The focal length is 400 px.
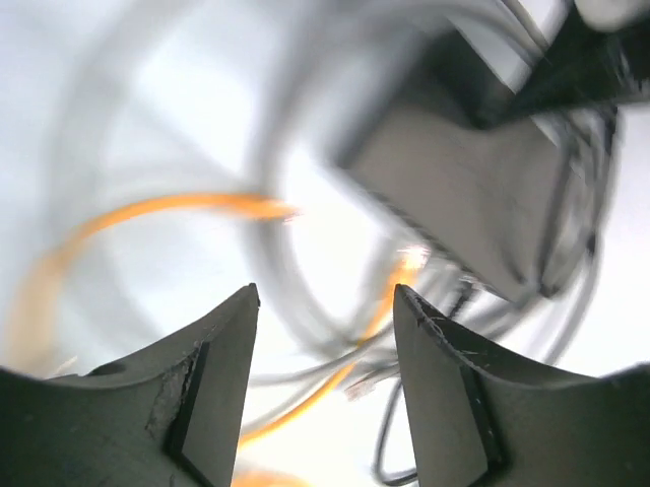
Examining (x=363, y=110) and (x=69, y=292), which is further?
(x=363, y=110)

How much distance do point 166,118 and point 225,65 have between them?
0.042 meters

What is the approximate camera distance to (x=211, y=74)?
0.208m

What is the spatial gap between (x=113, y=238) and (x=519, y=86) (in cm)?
22.9

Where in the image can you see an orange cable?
[318,395]

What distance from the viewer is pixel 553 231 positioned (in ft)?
0.962

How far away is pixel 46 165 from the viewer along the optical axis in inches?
7.53

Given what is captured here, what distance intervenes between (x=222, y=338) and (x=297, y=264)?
14.8 cm

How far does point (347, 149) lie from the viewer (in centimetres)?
24.4

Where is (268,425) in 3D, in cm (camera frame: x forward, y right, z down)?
(26.6, -4.0, 12.1)

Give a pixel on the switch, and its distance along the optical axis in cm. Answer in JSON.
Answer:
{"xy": [477, 193], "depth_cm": 25.8}

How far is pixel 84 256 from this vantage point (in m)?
0.206

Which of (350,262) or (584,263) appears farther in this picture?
(584,263)

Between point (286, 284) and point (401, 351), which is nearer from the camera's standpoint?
point (401, 351)

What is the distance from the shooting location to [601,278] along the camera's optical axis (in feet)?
1.160

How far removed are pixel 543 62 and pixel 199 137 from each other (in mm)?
176

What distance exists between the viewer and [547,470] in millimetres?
51

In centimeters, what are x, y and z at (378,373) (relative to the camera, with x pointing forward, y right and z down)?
(28.9, 3.6, 9.3)

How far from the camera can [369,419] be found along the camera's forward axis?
0.296 meters
